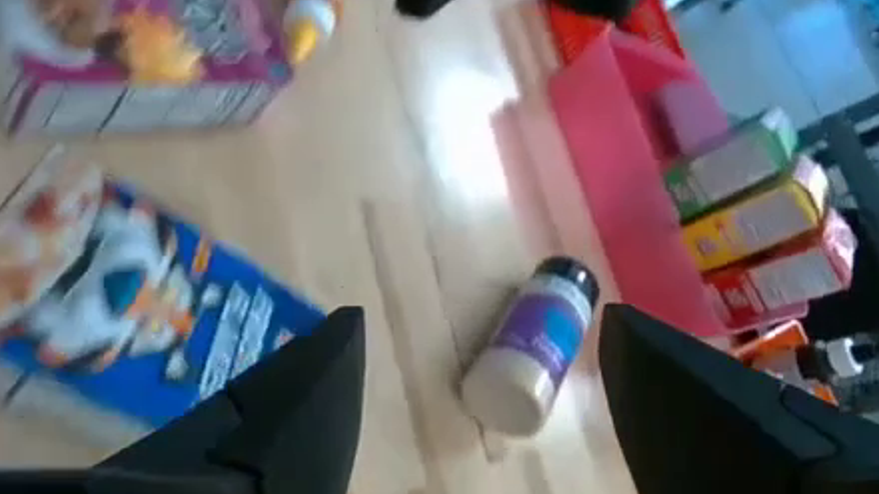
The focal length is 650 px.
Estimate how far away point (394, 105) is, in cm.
41.6
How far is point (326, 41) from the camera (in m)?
0.40
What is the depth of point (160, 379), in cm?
21.8
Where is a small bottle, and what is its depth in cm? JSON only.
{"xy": [512, 381], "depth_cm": 32.8}
